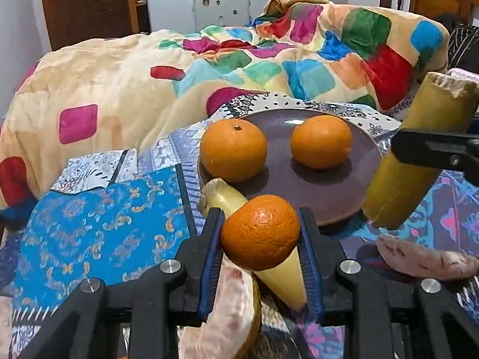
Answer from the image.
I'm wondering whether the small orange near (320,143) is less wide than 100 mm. Yep
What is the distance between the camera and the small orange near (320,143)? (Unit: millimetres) Roughly 258 mm from the viewpoint.
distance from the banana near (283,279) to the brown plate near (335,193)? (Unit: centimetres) ~11.8 cm
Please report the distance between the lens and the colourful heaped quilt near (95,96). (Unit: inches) The colourful heaped quilt near (95,96) sits about 19.3 in away.
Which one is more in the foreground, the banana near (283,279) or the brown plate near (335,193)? It's the banana.
